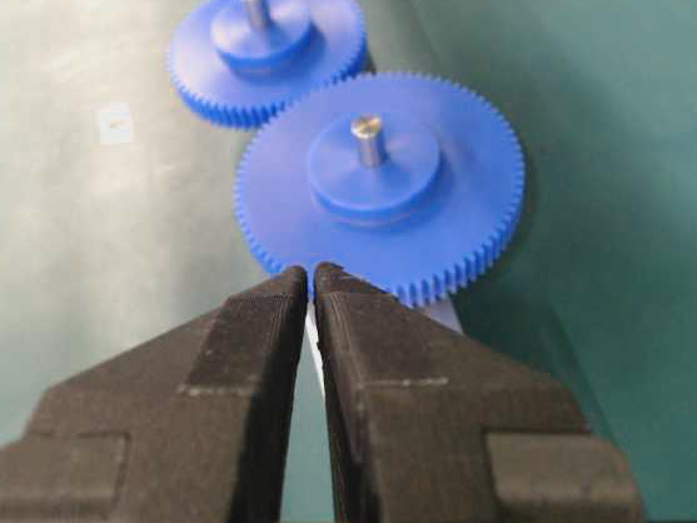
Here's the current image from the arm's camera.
How far does the point at (313, 407) lie from the point of view of this shot, in millimeters?
=> approximately 333 mm
How far from the camera would you say the point at (117, 424) is, in millimeters?
=> approximately 77 mm
Is it the point at (672, 479) or the point at (386, 68) that's farther from the camera?
=> the point at (386, 68)
